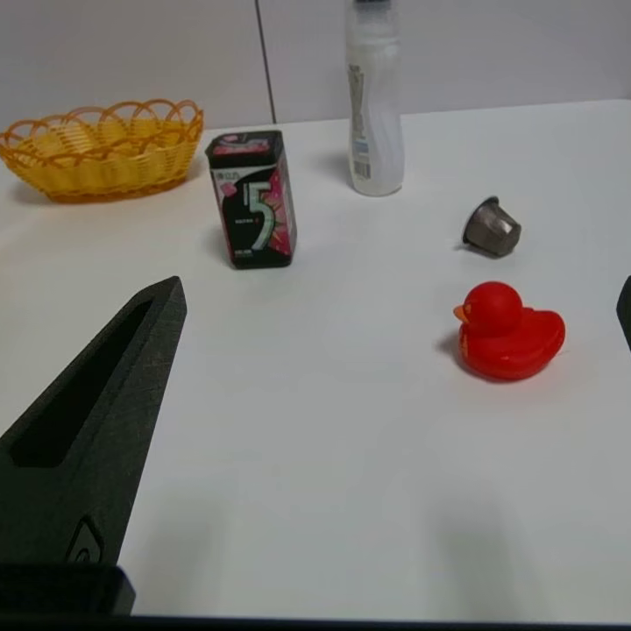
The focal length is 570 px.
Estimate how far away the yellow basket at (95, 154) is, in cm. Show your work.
Actual size ~ 15.9 cm
Edges: (8, 166), (198, 139)
Size in the image = sqrt((198 - 8)**2 + (166 - 139)**2) = 192 px
Distance from the camera = focal length * actual size / size in the image = 570 * 15.9 / 192 = 47.2 cm
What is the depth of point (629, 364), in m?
0.29
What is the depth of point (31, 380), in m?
0.31
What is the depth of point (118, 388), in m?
0.09
